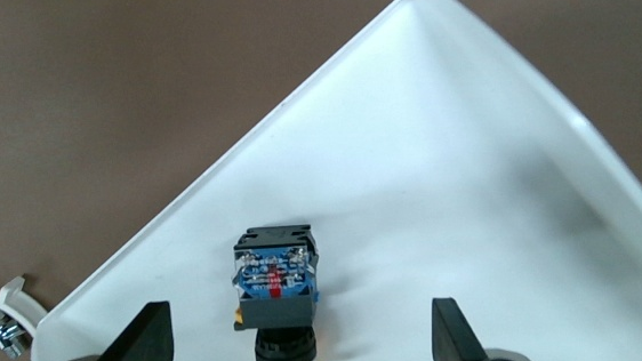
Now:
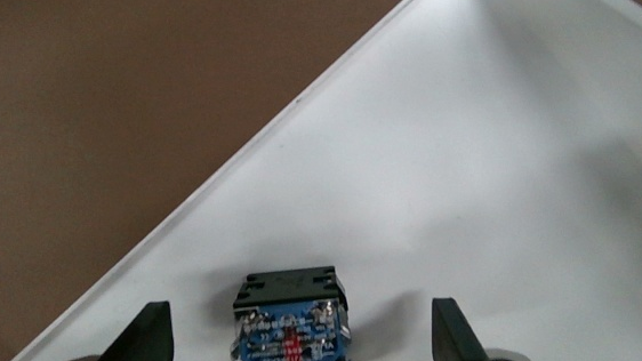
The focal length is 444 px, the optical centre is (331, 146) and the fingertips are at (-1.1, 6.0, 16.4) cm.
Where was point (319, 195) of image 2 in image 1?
[300, 171]
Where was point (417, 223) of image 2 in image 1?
[373, 194]
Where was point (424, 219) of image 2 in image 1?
[379, 191]
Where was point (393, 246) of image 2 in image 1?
[355, 210]
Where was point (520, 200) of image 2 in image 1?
[453, 181]
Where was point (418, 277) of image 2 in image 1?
[373, 233]
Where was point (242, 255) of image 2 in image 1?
[244, 213]
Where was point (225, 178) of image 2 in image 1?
[231, 158]
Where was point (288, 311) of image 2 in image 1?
[271, 253]
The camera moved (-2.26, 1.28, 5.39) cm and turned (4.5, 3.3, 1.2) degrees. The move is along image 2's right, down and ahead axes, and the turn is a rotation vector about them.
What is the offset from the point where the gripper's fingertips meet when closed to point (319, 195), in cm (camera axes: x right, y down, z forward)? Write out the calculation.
Match in image 1: (300, 171)
Lens distortion: small
Without the rotation = (300, 171) rotated by (-4.5, -3.3, -1.2) degrees = (275, 207)
Shift in x = 275 - 319 = -44 px
Pixels from centre = 275 - 331 = -56 px
Depth = (focal length * move right - pixels from centre * move ahead) / shift = (444 * (-2.26) - (-56) * 5.39) / (-44) = (-1003.44 - (-301.84)) / (-44) = -701.6 / (-44) = 15.9 cm
Right of the camera = (x - centre x) * depth / focal length = (319 - 331) * 15.9 / 444 = -0.4 cm
Down from the camera = (y - centre y) * depth / focal length = (195 - 146) * 15.9 / 444 = 1.8 cm
From the fingertips = (right, down, depth) - fingertips = (-0.4, 1.8, 15.9) - (-1.1, 6.0, 16.4) = (0.7, -4.2, -0.5) cm
Is that point where the fingertips would close? no
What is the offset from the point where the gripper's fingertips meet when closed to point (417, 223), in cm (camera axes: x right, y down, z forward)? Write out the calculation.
Match in image 1: (373, 194)
Lens distortion: small
Without the rotation = (373, 194) rotated by (-4.5, -3.3, -1.2) degrees = (349, 229)
Shift in x = 349 - 417 = -68 px
Pixels from centre = 349 - 331 = 18 px
Depth = (focal length * move right - pixels from centre * move ahead) / shift = (444 * (-2.26) - 18 * 5.39) / (-68) = (-1003.44 - 97.02) / (-68) = -1100.46 / (-68) = 16.2 cm
Right of the camera = (x - centre x) * depth / focal length = (417 - 331) * 16.2 / 444 = 3.1 cm
Down from the camera = (y - centre y) * depth / focal length = (223 - 146) * 16.2 / 444 = 2.8 cm
From the fingertips = (right, down, depth) - fingertips = (3.1, 2.8, 16.2) - (-1.1, 6.0, 16.4) = (4.2, -3.2, -0.2) cm
Is that point where the fingertips would close? no
